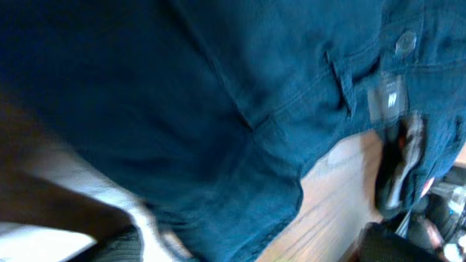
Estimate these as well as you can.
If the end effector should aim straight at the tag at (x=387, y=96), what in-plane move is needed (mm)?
108 to the right, 17 up

